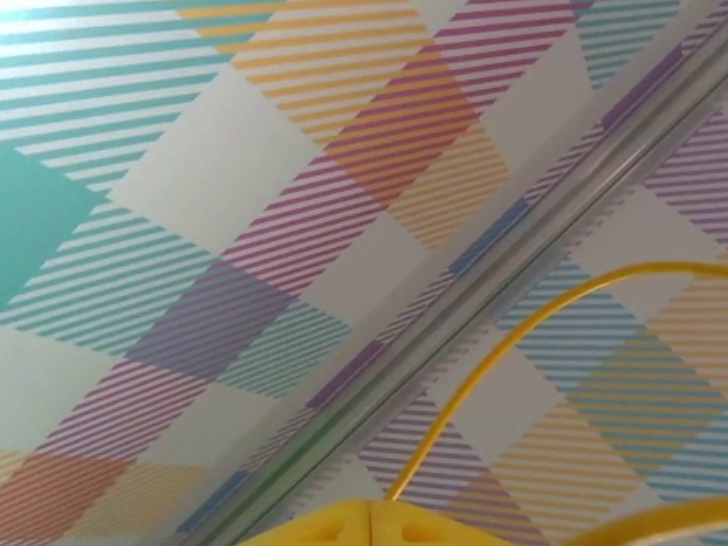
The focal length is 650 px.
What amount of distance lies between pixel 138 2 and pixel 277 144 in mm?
110

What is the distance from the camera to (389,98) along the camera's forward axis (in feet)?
1.242

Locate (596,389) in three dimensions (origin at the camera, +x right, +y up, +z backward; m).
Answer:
(0.190, -0.095, -0.527)

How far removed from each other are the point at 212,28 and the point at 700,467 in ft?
1.469

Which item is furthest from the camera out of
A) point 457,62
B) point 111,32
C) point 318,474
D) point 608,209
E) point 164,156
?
point 318,474

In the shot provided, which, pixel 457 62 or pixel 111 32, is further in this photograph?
pixel 457 62

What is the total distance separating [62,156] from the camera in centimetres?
28.4

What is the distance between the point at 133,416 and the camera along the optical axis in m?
0.438

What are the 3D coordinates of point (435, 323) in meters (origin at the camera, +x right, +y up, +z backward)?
(0.064, -0.045, -0.574)

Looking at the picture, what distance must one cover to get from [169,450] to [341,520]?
17.68 inches

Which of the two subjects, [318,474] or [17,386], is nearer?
[17,386]

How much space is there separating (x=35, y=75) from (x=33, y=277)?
10.7cm

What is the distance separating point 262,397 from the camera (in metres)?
0.523

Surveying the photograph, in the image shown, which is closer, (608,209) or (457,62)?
(457,62)

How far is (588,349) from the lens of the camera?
1.769ft

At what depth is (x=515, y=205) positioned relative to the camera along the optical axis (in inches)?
21.63

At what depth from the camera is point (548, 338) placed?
557mm

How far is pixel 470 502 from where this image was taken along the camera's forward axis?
54.3 centimetres

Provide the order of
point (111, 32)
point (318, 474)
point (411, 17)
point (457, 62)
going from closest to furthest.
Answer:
point (111, 32)
point (411, 17)
point (457, 62)
point (318, 474)

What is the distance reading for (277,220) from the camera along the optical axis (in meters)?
0.393

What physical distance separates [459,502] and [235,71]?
402mm

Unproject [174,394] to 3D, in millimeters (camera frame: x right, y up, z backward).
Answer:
(-132, -85, -450)

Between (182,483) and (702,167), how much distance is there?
509 millimetres
